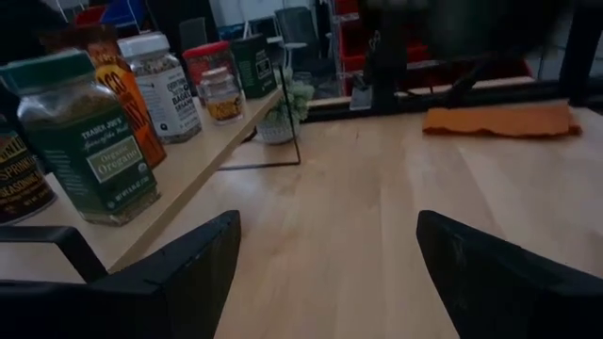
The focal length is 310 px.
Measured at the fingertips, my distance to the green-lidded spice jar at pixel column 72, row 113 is 6 inches.
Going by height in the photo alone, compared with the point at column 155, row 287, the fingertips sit higher.
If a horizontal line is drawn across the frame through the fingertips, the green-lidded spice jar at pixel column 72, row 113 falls above it.
